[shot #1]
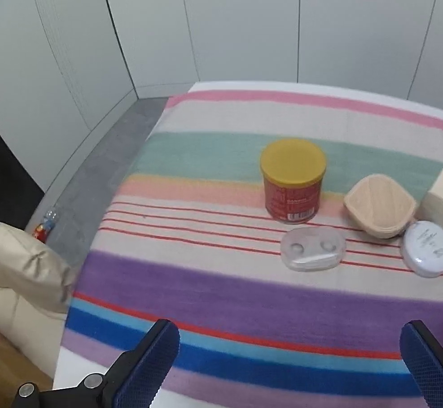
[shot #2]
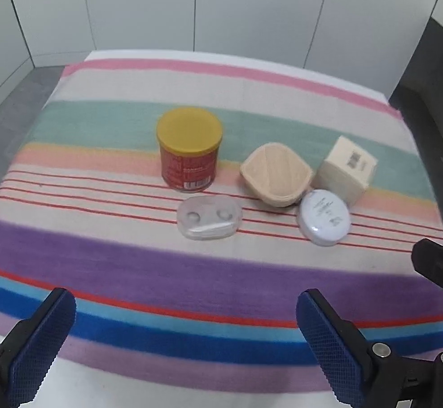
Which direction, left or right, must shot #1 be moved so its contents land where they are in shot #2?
Left
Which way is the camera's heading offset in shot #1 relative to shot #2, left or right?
Left
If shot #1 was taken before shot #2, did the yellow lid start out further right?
Yes
